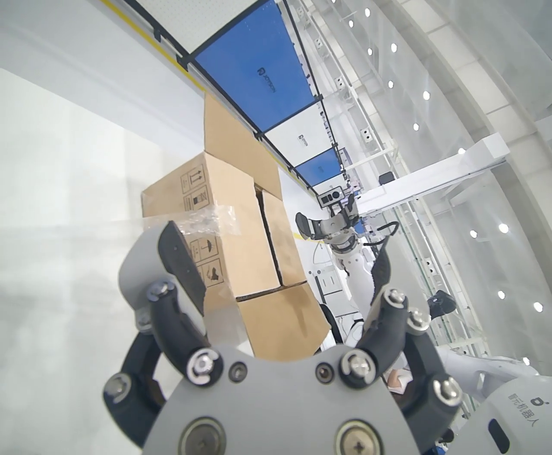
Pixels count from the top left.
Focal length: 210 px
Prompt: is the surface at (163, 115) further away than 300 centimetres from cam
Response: No.

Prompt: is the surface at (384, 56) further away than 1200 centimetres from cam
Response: No.

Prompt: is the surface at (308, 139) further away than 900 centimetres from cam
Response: No.

